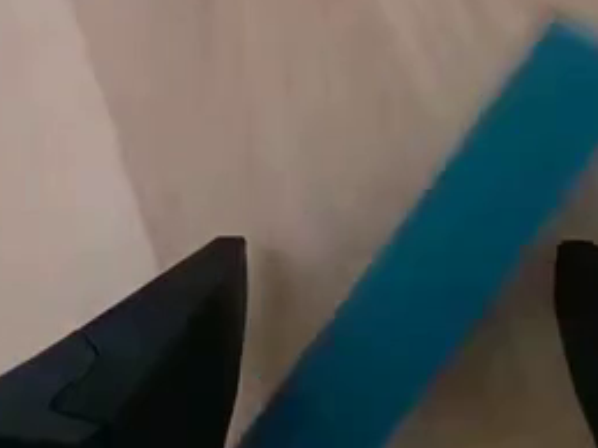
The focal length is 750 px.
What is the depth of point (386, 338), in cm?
9.4
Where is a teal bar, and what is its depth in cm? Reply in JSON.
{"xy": [439, 271], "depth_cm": 9.4}
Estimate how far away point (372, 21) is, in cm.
12.4
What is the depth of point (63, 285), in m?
0.123
